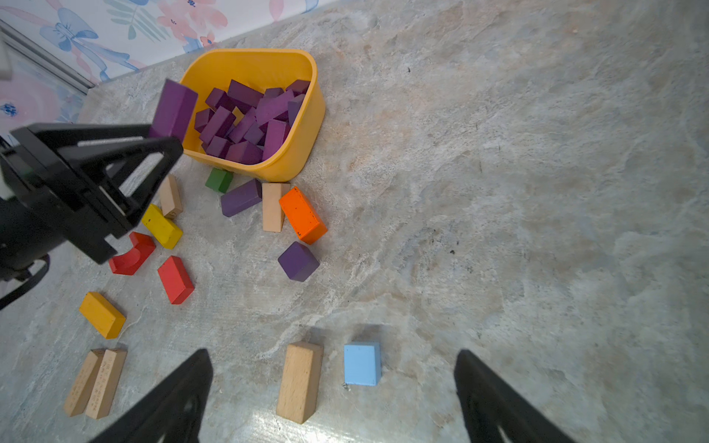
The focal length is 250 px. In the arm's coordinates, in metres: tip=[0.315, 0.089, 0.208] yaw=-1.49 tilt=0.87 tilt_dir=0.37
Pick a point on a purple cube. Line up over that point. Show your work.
Purple cube: pixel (298, 261)
Spot straight below the gripper: (396, 337)
Gap right in the picture ≈ -0.106 m
Gap up in the picture ≈ 0.077 m
Picture right, in the arm's axes = (cos(yaw), sin(yaw)) = (cos(-1.49), sin(-1.49)) = (0.081, -0.997)
Picture up, in the arm's axes = (-sin(yaw), cos(yaw)) = (0.997, 0.081)
Move = gap right × picture right + gap up × picture up = -0.106 × (0.081, -0.997) + 0.077 × (0.997, 0.081) = (0.068, 0.112) m
Target = tip + move = (0.315, 0.089) + (0.068, 0.112) = (0.383, 0.201) m
Distance to move = √(0.068² + 0.112²) = 0.131 m
Already lined up (within 0.02 m)? 0.131 ≥ 0.02, so no
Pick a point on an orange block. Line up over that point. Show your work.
Orange block: pixel (302, 215)
Spot straight below the gripper: (396, 337)
Gap right in the picture ≈ -0.102 m
Gap up in the picture ≈ 0.130 m
Picture right, in the arm's axes = (cos(yaw), sin(yaw)) = (cos(-1.49), sin(-1.49)) = (0.081, -0.997)
Picture up, in the arm's axes = (-sin(yaw), cos(yaw)) = (0.997, 0.081)
Move = gap right × picture right + gap up × picture up = -0.102 × (0.081, -0.997) + 0.130 × (0.997, 0.081) = (0.121, 0.112) m
Target = tip + move = (0.315, 0.089) + (0.121, 0.112) = (0.436, 0.201) m
Distance to move = √(0.121² + 0.112²) = 0.165 m
Already lined up (within 0.02 m)? 0.165 ≥ 0.02, so no
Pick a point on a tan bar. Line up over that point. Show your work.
Tan bar: pixel (272, 206)
Spot straight below the gripper: (396, 337)
Gap right in the picture ≈ -0.156 m
Gap up in the picture ≈ 0.152 m
Picture right, in the arm's axes = (cos(yaw), sin(yaw)) = (cos(-1.49), sin(-1.49)) = (0.081, -0.997)
Picture up, in the arm's axes = (-sin(yaw), cos(yaw)) = (0.997, 0.081)
Move = gap right × picture right + gap up × picture up = -0.156 × (0.081, -0.997) + 0.152 × (0.997, 0.081) = (0.139, 0.168) m
Target = tip + move = (0.315, 0.089) + (0.139, 0.168) = (0.454, 0.257) m
Distance to move = √(0.139² + 0.168²) = 0.218 m
Already lined up (within 0.02 m)? 0.218 ≥ 0.02, so no
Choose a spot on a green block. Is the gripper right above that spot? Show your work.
Green block: pixel (218, 181)
Spot straight below the gripper: (396, 337)
Gap right in the picture ≈ -0.257 m
Gap up in the picture ≈ 0.204 m
Picture right, in the arm's axes = (cos(yaw), sin(yaw)) = (cos(-1.49), sin(-1.49)) = (0.081, -0.997)
Picture up, in the arm's axes = (-sin(yaw), cos(yaw)) = (0.997, 0.081)
Move = gap right × picture right + gap up × picture up = -0.257 × (0.081, -0.997) + 0.204 × (0.997, 0.081) = (0.183, 0.273) m
Target = tip + move = (0.315, 0.089) + (0.183, 0.273) = (0.498, 0.362) m
Distance to move = √(0.183² + 0.273²) = 0.329 m
Lined up (within 0.02 m)? 0.329 ≥ 0.02, so no
